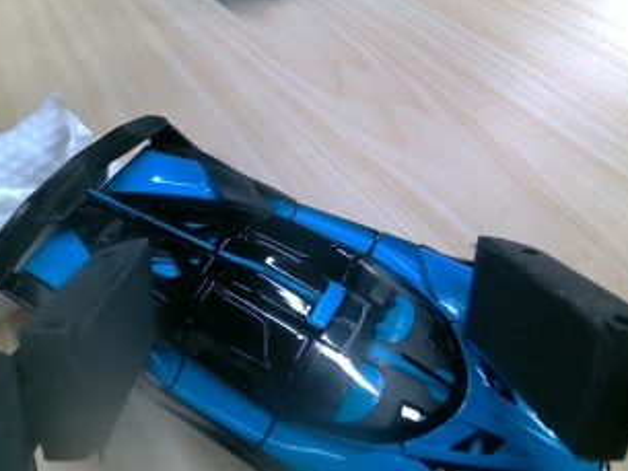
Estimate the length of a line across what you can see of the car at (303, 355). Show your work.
Physical span ≈ 6.4 cm
Edges: (253, 462), (363, 227)
Apparent span = √((363 - 253)² + (462 - 227)²) = 259 px
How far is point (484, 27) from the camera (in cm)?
21.6
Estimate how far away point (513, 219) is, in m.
0.147
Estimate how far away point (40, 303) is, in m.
0.105
